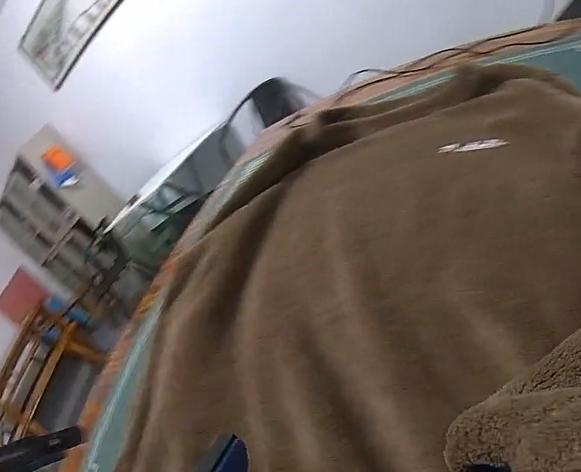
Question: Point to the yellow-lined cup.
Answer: not in this picture

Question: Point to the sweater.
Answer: <392, 280>

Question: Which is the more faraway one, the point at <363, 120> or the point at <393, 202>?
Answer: the point at <363, 120>

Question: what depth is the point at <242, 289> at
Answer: approximately 40.6 cm

